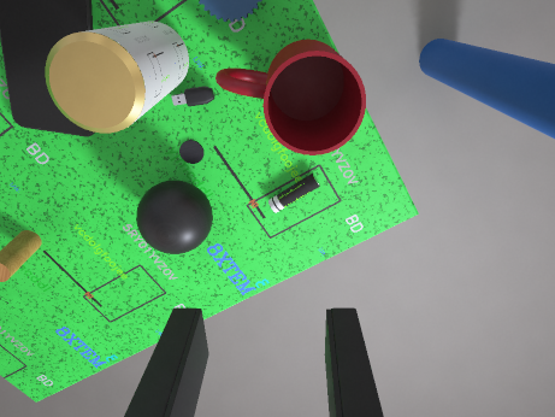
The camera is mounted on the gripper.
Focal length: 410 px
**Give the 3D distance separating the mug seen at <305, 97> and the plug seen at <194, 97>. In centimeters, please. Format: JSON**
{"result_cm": 9.3}

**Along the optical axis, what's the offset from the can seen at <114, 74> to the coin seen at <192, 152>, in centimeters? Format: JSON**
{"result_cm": 15.7}

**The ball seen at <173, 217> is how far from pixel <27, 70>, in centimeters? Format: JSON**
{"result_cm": 16.9}

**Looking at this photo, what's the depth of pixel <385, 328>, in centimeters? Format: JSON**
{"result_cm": 142.8}

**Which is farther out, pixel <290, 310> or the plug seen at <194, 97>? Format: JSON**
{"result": "pixel <290, 310>"}

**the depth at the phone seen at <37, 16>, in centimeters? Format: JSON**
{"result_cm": 32.2}

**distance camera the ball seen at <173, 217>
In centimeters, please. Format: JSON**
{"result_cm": 33.8}

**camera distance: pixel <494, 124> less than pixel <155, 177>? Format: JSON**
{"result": false}

